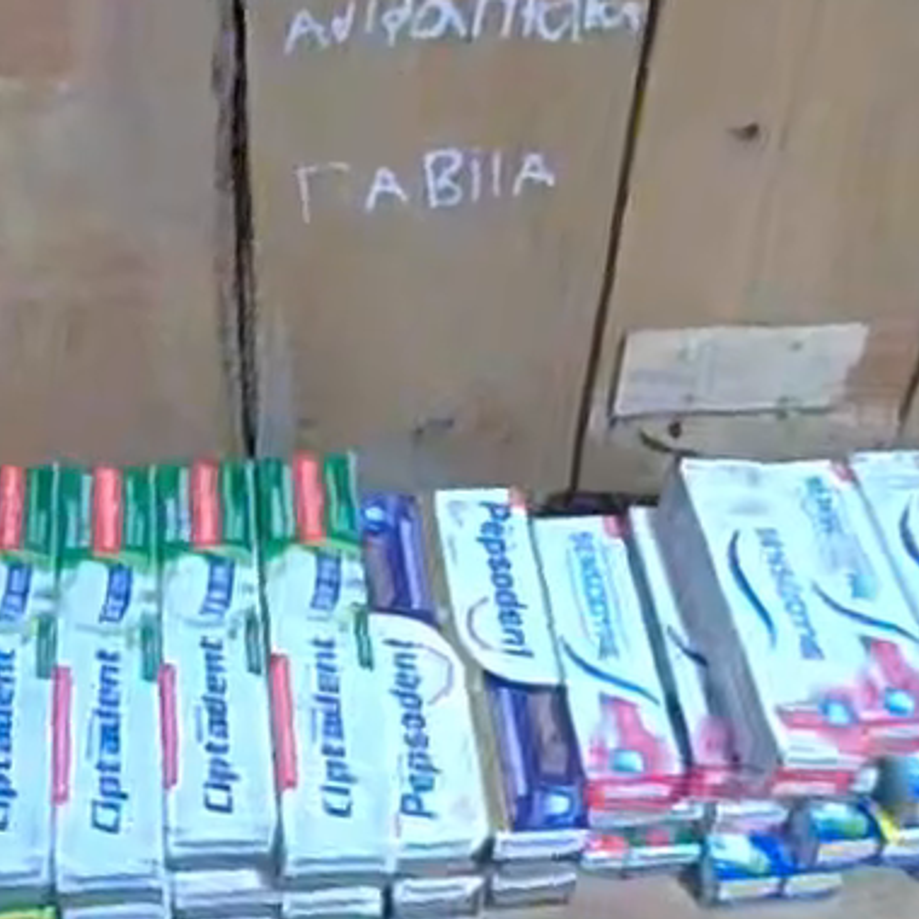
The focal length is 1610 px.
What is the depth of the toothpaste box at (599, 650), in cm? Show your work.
Edges: (583, 516), (642, 814)
True size ≈ 15.0 cm
Size in the image = sqrt((642 - 583)^2 + (814 - 516)^2) = 304 px
Distance = focal length * true size / size in the image = 1610 * 15.0 / 304 = 79.4 cm
